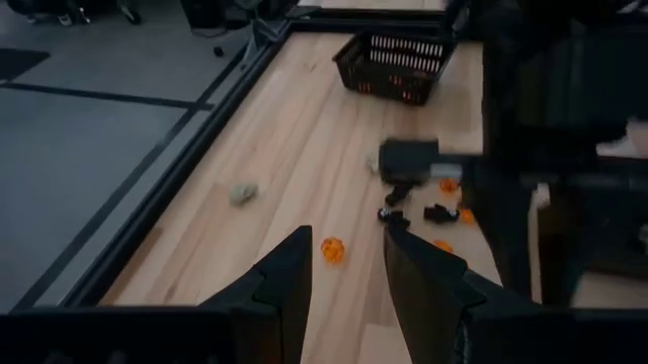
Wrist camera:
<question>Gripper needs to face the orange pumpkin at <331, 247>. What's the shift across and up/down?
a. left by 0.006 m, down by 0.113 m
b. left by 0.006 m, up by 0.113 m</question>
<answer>a</answer>
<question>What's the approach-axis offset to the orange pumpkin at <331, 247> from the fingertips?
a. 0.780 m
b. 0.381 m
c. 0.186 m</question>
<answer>c</answer>
